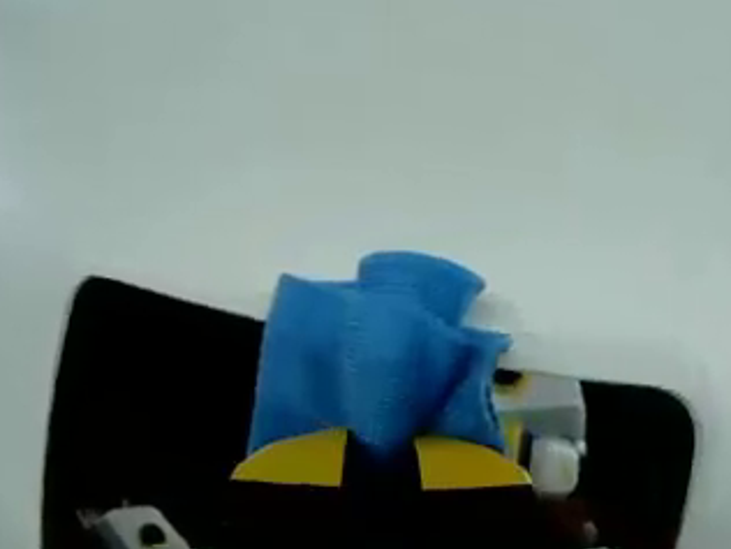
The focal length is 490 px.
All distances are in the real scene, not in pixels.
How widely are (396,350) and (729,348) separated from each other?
10.3cm

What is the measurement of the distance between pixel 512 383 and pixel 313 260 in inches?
2.92

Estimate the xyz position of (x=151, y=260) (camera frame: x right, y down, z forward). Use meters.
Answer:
(-0.084, -0.004, 0.179)

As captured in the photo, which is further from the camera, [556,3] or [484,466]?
[556,3]

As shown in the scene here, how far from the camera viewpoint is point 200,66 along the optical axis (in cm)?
19.3

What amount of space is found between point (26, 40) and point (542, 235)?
1.146ft

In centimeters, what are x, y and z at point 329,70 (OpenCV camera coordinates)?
(-1.4, -7.7, 17.3)

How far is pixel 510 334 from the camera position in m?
0.138

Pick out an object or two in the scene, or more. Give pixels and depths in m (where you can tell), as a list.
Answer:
- blue cloth (371, 364): 0.112 m
- mirror (153, 425)

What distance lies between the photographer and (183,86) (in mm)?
193

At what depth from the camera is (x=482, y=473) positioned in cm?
9.2

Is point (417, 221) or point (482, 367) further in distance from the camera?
point (417, 221)

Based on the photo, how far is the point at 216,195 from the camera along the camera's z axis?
0.176m

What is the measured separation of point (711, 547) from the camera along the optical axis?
10.6 centimetres

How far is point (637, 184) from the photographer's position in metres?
0.135

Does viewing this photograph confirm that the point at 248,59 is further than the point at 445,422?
Yes

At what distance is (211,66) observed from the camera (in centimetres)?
19.1

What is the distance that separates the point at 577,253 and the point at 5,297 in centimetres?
26.0
